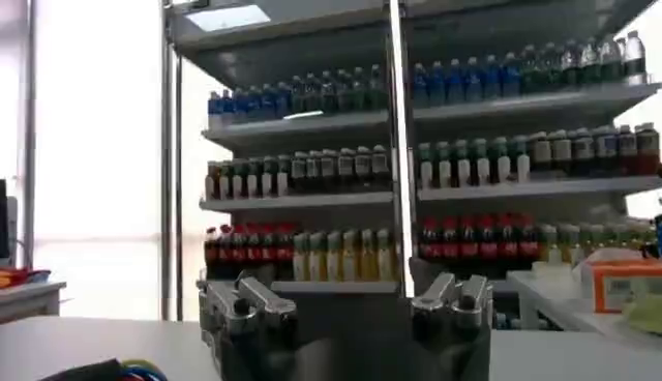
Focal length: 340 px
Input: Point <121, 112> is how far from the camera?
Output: 2.48 metres.
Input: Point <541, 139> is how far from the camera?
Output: 1.32 metres.
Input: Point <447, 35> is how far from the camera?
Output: 1.46 metres.
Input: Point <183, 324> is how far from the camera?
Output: 0.69 metres.
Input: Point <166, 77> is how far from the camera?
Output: 2.36 metres.
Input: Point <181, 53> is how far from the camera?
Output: 1.60 metres.
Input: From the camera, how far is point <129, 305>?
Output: 2.37 metres.
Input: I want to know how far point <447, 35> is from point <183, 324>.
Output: 1.46 metres.
